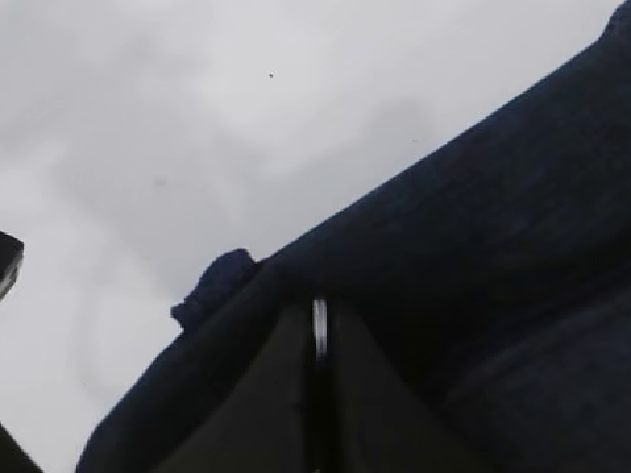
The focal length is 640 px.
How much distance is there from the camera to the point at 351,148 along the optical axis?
377 millimetres

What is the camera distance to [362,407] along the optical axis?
0.08 meters

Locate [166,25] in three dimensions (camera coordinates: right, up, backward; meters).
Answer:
(-0.109, 0.154, -0.471)

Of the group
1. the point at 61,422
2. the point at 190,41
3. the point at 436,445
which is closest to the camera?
the point at 436,445

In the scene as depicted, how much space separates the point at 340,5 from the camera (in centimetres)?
44.7

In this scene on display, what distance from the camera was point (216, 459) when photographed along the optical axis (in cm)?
7.3

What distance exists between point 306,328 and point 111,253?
289mm

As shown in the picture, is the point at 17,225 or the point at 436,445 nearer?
the point at 436,445

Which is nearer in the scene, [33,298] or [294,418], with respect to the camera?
[294,418]

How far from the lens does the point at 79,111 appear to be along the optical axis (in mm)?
439

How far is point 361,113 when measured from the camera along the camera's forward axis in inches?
15.35

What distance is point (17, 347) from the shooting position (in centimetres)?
35.2

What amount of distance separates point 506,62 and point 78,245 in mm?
279

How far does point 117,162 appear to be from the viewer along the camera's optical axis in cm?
40.7

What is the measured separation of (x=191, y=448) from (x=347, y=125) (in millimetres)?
326

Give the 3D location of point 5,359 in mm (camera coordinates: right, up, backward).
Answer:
(-164, -65, -349)

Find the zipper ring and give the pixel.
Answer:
(319, 327)

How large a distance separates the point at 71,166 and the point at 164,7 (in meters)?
0.15
